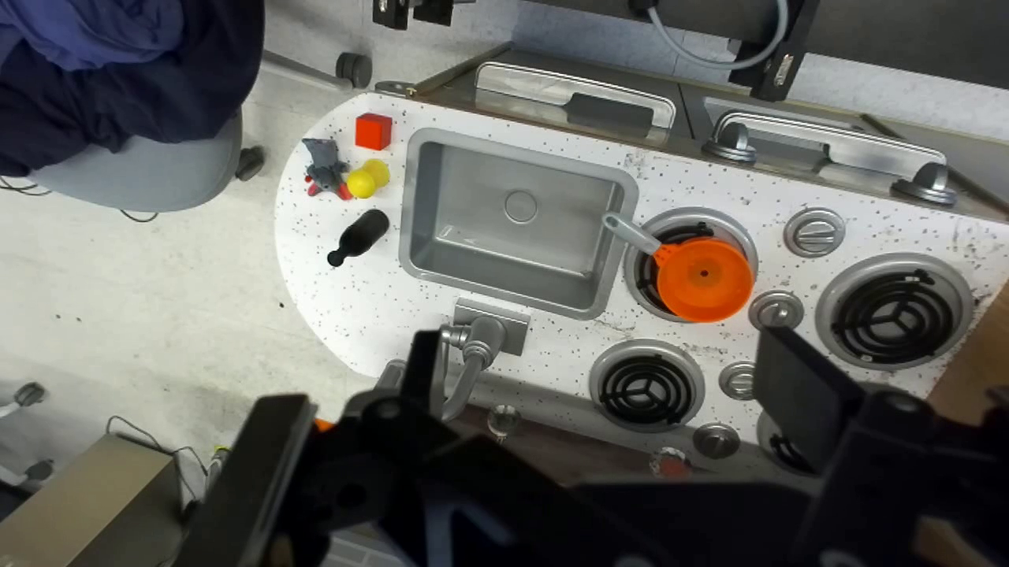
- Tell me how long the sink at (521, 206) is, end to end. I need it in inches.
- 9.8 in
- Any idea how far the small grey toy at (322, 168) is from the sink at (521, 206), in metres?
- 0.232 m
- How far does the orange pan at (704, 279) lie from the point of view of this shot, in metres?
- 0.593 m
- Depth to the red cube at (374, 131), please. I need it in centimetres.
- 59.8 cm
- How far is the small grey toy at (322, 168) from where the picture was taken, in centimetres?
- 63.1 cm
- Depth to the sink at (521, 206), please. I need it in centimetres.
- 70.0 cm
